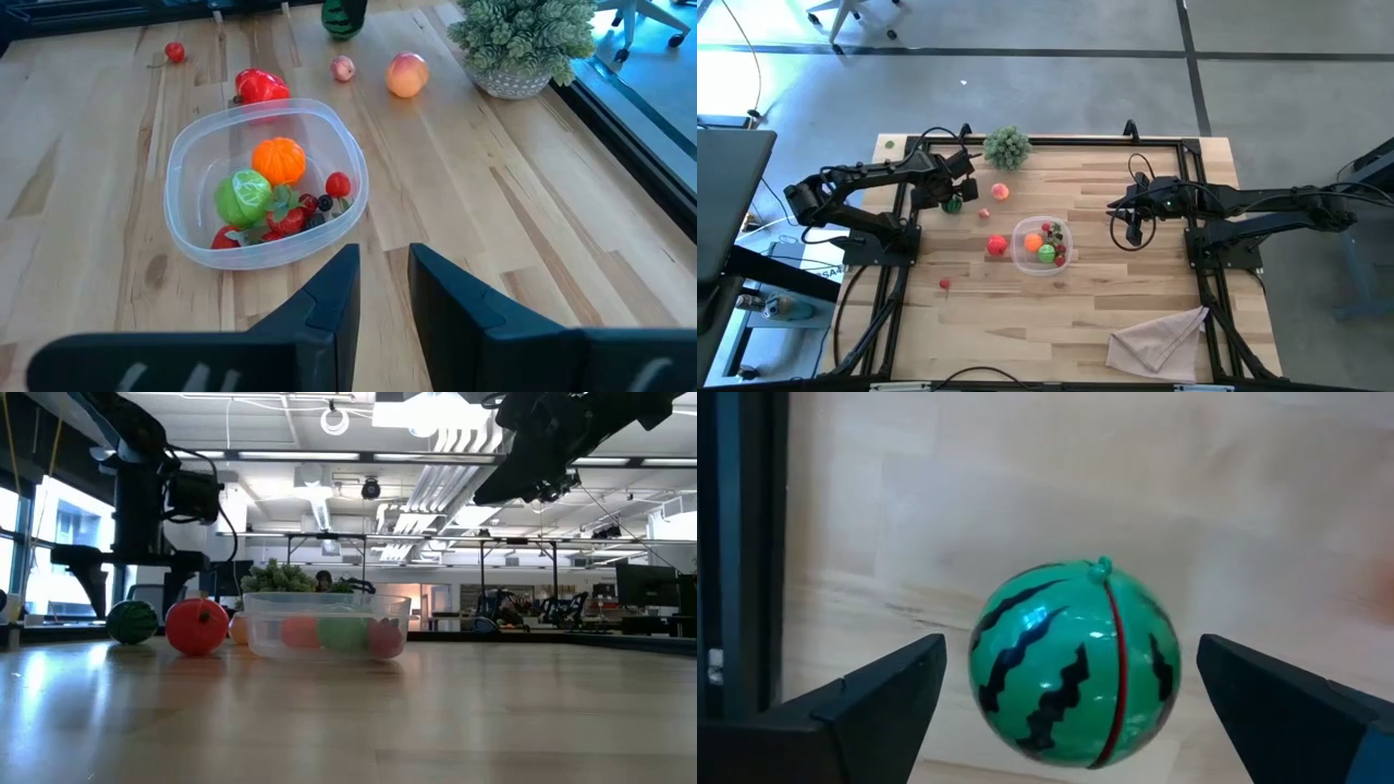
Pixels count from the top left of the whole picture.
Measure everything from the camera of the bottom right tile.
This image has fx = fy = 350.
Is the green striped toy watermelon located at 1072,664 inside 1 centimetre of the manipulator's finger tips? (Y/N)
N

